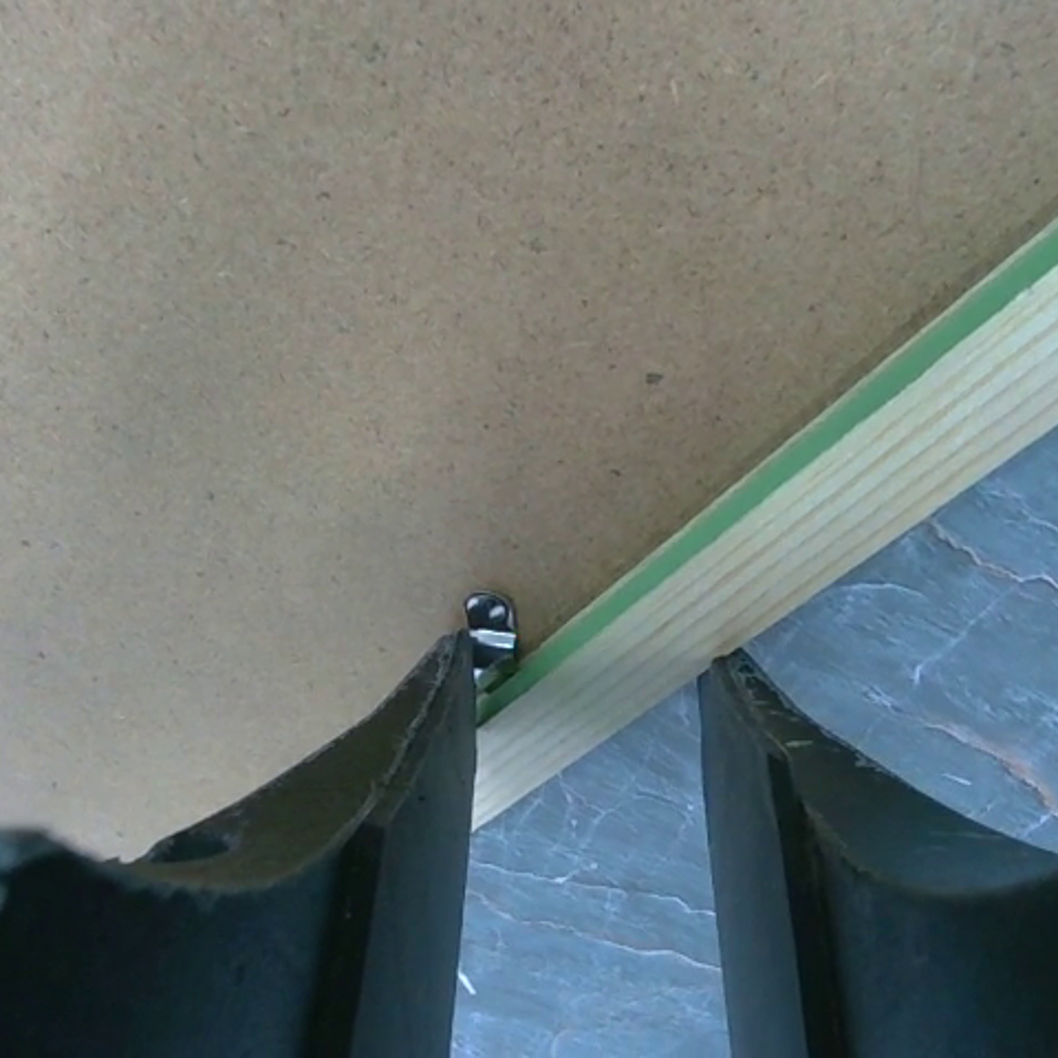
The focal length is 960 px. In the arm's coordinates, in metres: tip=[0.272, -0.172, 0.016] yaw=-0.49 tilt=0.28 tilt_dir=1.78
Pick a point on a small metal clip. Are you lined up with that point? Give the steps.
Small metal clip: at (486, 607)
Going straight down, the gripper lands at: (601, 626)
Offset right in the picture ≈ -0.017 m
Offset up in the picture ≈ 0.006 m
Picture right, in the arm's axes = (cos(yaw), sin(yaw)) = (cos(-0.49), sin(-0.49)) = (0.882, -0.471)
Picture up, in the arm's axes = (-sin(yaw), cos(yaw)) = (0.471, 0.882)
Move = offset right × picture right + offset up × picture up = -0.017 × (0.882, -0.471) + 0.006 × (0.471, 0.882) = (-0.012, 0.013) m
Target = tip + move = (0.272, -0.172) + (-0.012, 0.013) = (0.260, -0.159) m
Length of the move = √((-0.012)² + 0.013²) = 0.018 m
Lined up (within 0.02 m)? 0.018 < 0.02, so yes
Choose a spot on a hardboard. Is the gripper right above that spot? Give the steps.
Hardboard: at (225, 325)
Going straight down, the gripper lands at: (601, 626)
Offset right in the picture ≈ -0.049 m
Offset up in the picture ≈ 0.050 m
Picture right, in the arm's axes = (cos(yaw), sin(yaw)) = (cos(-0.49), sin(-0.49)) = (0.882, -0.471)
Picture up, in the arm's axes = (-sin(yaw), cos(yaw)) = (0.471, 0.882)
Move = offset right × picture right + offset up × picture up = -0.049 × (0.882, -0.471) + 0.050 × (0.471, 0.882) = (-0.020, 0.067) m
Target = tip + move = (0.272, -0.172) + (-0.020, 0.067) = (0.252, -0.105) m
Length of the move = √((-0.020)² + 0.067²) = 0.070 m
Lined up (within 0.02 m)? 0.070 ≥ 0.02, so no
